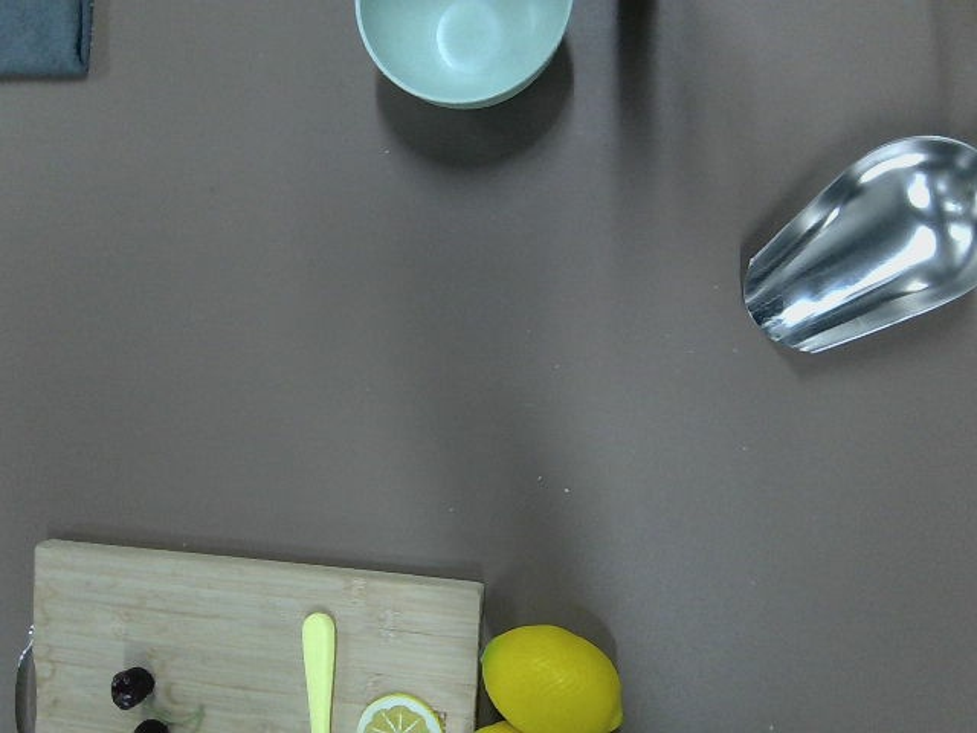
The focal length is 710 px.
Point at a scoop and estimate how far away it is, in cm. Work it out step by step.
Location: (880, 251)
Edges: (839, 174), (898, 322)
Size in pixels = √((898 − 839)² + (322 − 174)²) = 159 px
Physical size ≈ 9.5 cm
Distance = focal length × physical size / size in pixels = 710 × 9.5 / 159 = 42.4 cm
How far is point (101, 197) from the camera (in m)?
0.522
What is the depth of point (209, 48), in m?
0.509
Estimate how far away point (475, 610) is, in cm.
46.4
